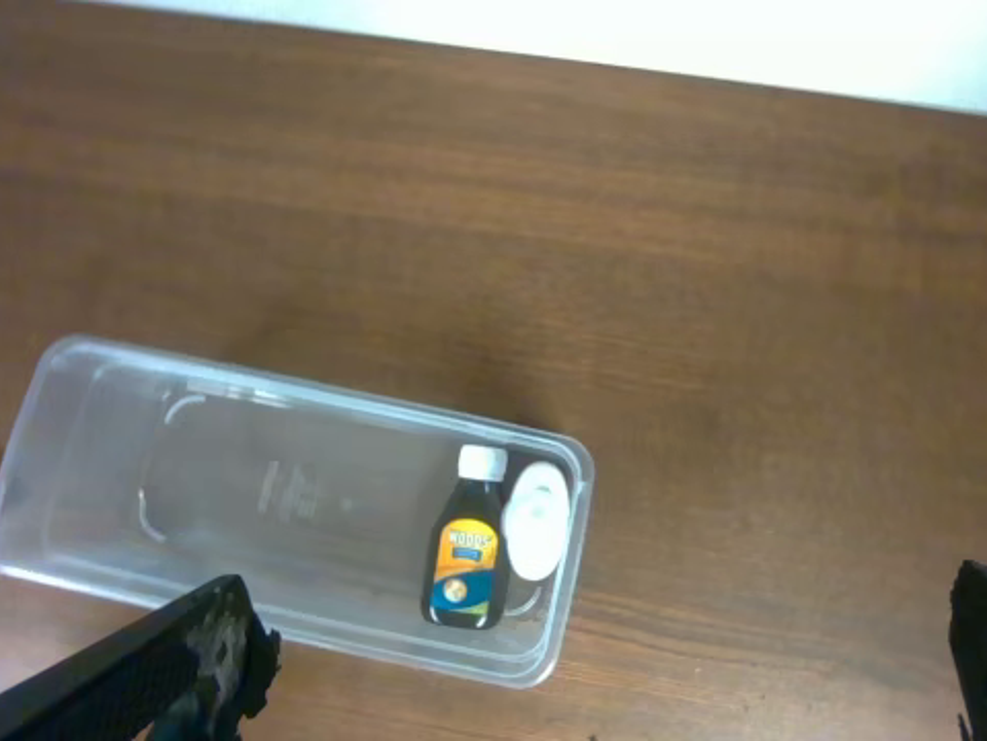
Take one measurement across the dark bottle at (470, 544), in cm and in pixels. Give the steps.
Real size ~ 11.2 cm
Edges: (460, 627), (482, 447)
Size in the image = sqrt((482 - 460)**2 + (627 - 447)**2) = 181 px
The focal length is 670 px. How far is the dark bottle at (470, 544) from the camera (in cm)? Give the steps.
Distance from the camera = focal length * real size / size in the image = 670 * 11.2 / 181 = 41.5 cm
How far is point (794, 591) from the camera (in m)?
0.446
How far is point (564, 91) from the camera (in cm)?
52.0
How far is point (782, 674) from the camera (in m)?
0.436
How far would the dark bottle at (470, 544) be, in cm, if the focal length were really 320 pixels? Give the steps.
Distance from the camera = focal length * real size / size in the image = 320 * 11.2 / 181 = 19.8 cm
